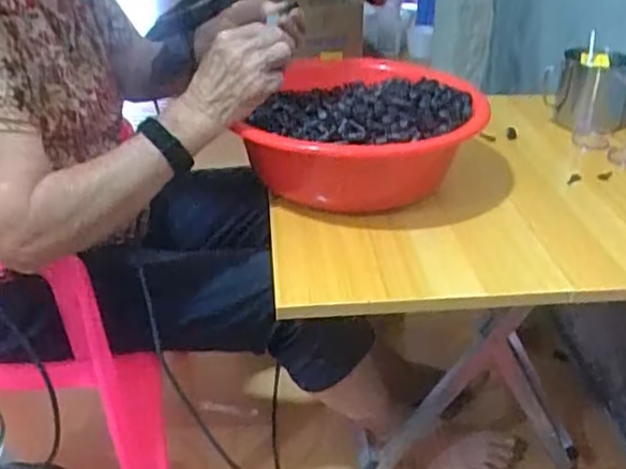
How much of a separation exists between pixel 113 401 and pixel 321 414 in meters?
0.411

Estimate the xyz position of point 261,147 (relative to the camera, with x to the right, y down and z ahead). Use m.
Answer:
(-0.057, -0.096, 0.758)

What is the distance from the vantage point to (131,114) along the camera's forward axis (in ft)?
3.713

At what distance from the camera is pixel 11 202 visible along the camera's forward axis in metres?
0.690

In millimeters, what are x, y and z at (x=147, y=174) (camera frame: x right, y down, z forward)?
(-168, -61, 706)

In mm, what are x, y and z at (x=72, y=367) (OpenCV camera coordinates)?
(-296, 165, 863)

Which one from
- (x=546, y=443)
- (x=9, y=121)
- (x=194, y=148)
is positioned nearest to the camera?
(x=9, y=121)

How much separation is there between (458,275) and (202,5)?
7.478 ft

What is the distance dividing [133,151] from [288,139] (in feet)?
0.519

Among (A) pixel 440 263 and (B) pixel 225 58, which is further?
(A) pixel 440 263

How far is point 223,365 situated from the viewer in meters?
1.363

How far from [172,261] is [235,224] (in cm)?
19.2

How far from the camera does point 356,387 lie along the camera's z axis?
4.200ft

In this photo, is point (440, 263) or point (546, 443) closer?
point (440, 263)

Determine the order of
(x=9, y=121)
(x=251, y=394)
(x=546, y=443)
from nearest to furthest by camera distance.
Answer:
(x=9, y=121), (x=546, y=443), (x=251, y=394)

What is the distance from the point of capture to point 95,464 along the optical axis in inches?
52.07

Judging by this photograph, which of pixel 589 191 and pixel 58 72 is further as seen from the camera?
pixel 589 191

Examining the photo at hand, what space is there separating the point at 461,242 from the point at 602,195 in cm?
30.3

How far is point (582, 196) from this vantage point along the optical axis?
0.983 metres

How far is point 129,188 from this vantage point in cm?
71.0

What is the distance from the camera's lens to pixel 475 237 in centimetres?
79.5

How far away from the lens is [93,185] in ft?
2.303

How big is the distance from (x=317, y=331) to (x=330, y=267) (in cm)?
10.2
